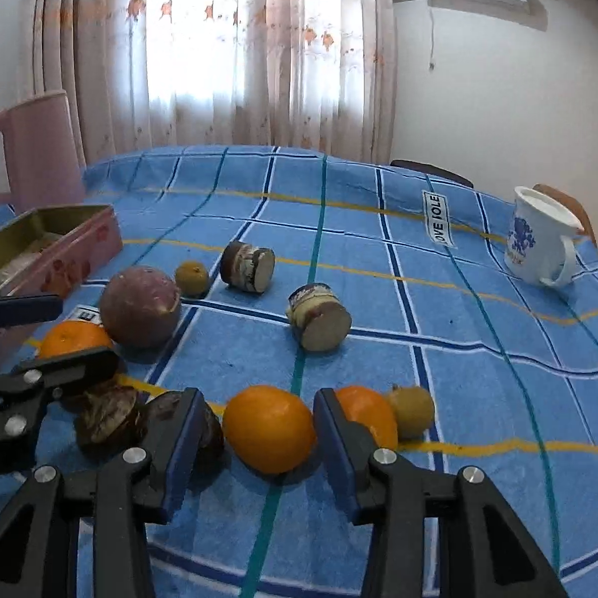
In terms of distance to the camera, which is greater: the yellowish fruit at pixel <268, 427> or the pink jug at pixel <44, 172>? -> The pink jug is more distant.
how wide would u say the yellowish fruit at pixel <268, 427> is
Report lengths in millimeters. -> About 33 millimeters across.
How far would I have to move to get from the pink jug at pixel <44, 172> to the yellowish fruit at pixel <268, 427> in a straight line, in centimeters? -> It comes to 51.9 centimeters.
